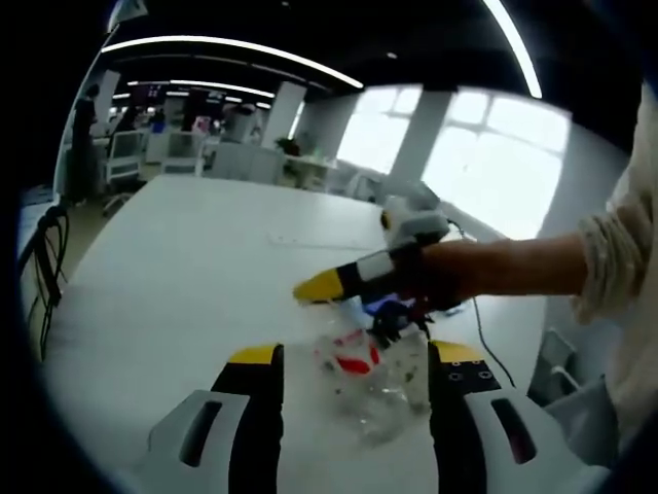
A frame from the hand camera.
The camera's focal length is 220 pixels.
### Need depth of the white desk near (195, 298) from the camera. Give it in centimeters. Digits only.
25.3

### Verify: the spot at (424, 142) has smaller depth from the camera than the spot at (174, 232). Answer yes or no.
no

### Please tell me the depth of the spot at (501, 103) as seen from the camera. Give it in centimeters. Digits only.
176.7

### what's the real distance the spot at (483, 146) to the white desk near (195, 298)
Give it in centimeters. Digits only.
295.9

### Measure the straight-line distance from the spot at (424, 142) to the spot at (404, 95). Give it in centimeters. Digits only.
113.4

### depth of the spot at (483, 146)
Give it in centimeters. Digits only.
208.6

